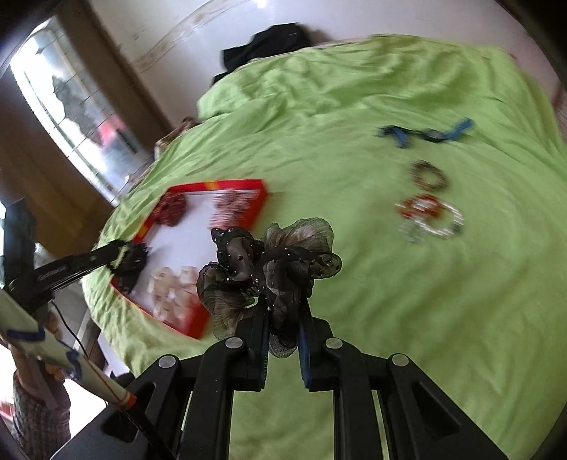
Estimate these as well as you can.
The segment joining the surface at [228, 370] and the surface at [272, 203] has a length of 301 mm.
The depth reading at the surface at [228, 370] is 64 mm.
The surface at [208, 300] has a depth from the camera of 131 mm.
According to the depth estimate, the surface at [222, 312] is 129 mm from the camera.
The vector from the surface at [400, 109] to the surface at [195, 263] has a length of 510 mm.
